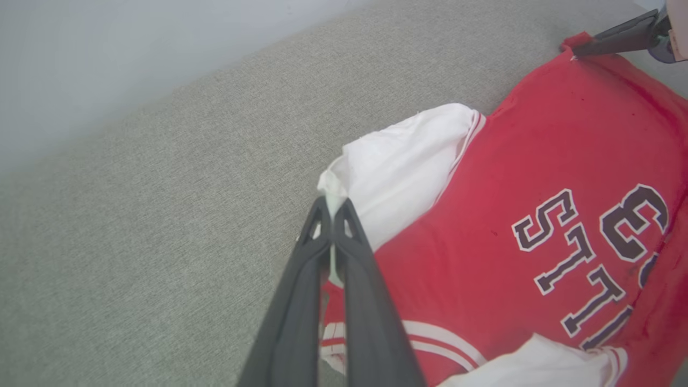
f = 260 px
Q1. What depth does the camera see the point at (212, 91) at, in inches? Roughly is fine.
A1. 11

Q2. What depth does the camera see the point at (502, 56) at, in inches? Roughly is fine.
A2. 12

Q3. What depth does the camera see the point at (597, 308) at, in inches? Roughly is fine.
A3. 7

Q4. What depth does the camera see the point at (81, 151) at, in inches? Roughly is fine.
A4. 10

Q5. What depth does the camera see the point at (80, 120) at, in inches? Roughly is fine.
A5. 15

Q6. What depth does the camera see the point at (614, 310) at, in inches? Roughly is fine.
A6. 7

